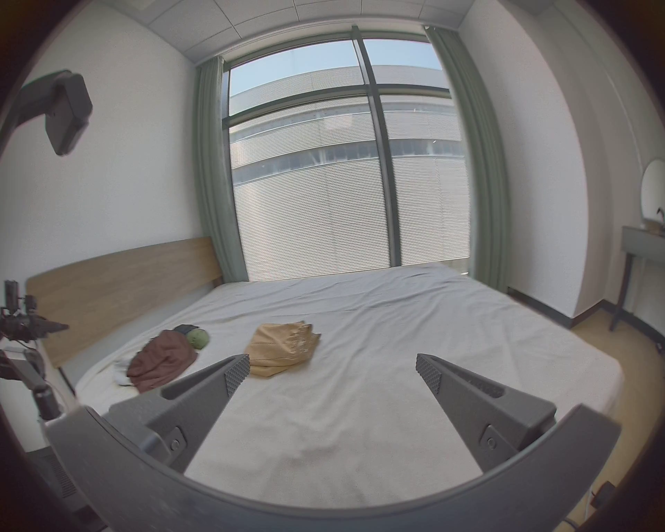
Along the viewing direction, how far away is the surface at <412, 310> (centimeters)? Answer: It's about 73.0 cm away.
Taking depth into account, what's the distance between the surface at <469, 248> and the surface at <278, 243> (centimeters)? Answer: That's roughly 174.0 cm.
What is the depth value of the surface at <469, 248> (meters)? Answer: The depth is 1.367 m.
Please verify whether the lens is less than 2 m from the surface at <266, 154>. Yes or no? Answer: Yes
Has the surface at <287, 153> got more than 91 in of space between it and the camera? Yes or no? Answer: No
